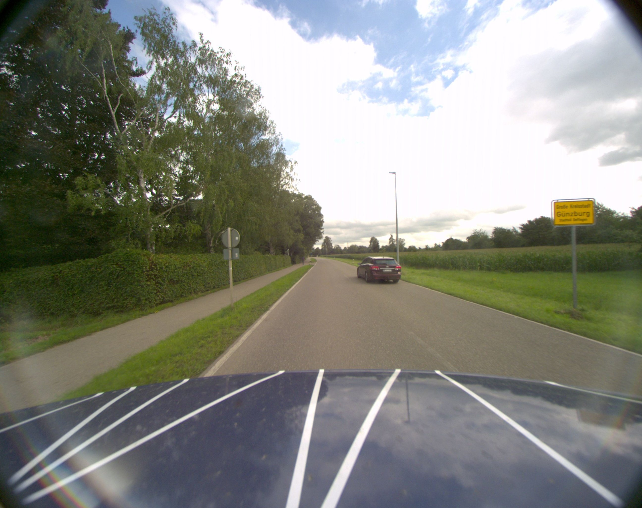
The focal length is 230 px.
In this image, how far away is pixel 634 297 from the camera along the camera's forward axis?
31.9 feet

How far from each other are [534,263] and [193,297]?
94.2 feet

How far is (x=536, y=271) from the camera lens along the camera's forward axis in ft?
70.4

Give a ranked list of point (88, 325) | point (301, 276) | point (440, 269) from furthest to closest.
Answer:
point (440, 269)
point (301, 276)
point (88, 325)

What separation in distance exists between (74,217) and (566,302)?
20.6 meters

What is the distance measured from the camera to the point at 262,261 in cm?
2676

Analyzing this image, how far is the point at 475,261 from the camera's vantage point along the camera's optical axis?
2191 centimetres

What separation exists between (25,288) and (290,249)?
48.5m

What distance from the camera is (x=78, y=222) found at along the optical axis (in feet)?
36.7

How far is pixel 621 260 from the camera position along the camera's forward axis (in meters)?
20.6

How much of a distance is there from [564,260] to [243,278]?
2992cm

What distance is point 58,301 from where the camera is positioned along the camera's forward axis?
30.6ft

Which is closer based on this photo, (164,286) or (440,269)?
(164,286)

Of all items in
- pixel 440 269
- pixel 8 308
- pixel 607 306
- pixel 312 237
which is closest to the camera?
pixel 607 306

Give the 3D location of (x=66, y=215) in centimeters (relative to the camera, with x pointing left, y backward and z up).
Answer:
(1254, -1104, 200)

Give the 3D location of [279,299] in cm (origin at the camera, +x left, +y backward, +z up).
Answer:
(163, -855, -163)

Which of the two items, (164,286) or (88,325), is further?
(164,286)

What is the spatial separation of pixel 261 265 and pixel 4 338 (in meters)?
18.7

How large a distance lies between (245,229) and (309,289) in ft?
33.9

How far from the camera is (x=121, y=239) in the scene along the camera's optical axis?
12.1 m

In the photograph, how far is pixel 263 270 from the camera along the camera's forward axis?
27.4m

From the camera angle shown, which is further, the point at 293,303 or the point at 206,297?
the point at 206,297

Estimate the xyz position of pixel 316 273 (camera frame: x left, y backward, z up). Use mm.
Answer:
(543, -20844, -1593)
